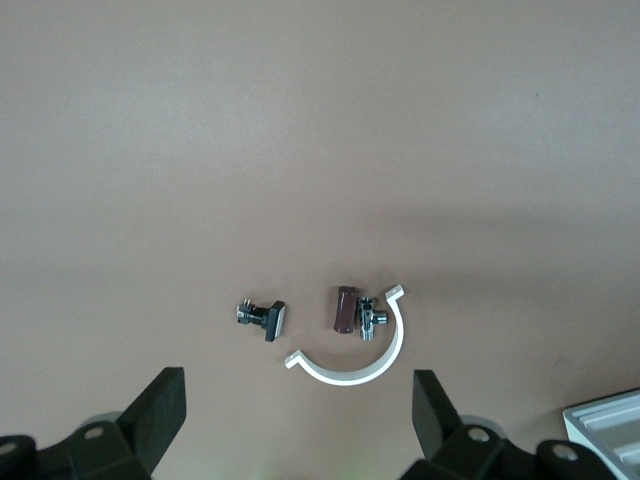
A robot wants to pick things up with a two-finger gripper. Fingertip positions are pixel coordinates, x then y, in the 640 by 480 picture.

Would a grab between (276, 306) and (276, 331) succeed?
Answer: No

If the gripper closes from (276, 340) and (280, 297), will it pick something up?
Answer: Yes

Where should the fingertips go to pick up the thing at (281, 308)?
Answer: [[233, 315], [291, 315]]

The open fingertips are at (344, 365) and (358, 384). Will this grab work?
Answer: Yes

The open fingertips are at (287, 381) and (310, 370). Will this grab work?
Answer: No

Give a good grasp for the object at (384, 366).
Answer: [[357, 359], [384, 376]]

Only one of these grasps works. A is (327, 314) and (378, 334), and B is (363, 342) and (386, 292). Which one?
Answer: A

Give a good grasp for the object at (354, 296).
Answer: [[348, 282], [358, 341]]

